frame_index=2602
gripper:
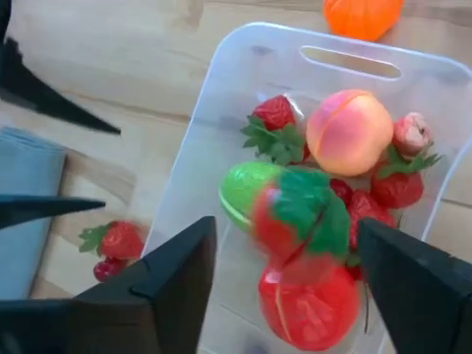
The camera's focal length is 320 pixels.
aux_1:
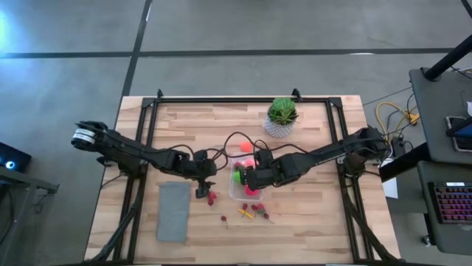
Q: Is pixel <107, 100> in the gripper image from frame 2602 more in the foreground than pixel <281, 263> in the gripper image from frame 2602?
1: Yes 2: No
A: 2: No
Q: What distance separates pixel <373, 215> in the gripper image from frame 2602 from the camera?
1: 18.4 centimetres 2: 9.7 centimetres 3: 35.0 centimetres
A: 1: 18.4 centimetres
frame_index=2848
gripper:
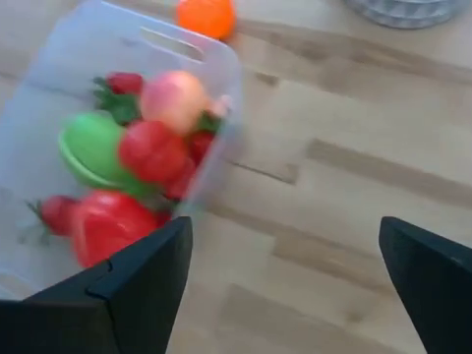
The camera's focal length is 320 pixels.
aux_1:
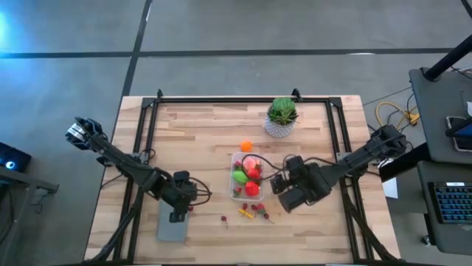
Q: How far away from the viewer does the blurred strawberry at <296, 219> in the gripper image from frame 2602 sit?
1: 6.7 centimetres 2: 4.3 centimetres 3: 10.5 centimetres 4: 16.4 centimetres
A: 4: 16.4 centimetres
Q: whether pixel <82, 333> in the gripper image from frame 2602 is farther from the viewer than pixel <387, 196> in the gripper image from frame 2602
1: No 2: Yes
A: 1: No
